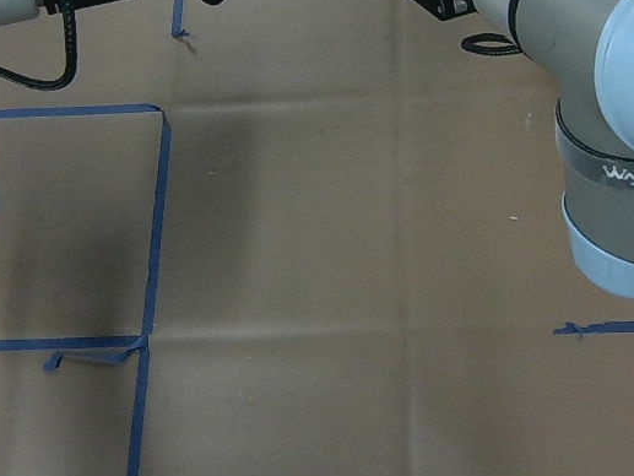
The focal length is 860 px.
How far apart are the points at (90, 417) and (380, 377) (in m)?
0.265
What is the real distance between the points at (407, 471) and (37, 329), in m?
0.367
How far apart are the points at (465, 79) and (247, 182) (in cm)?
24.8
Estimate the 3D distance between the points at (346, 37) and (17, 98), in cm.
35.5
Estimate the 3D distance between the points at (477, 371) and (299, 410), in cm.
16.3
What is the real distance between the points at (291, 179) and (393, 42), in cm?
18.3
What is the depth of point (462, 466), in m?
0.735
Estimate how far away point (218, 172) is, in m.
0.865
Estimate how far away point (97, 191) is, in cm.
86.5
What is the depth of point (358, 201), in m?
0.840
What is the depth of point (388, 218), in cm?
83.2
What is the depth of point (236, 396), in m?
0.773
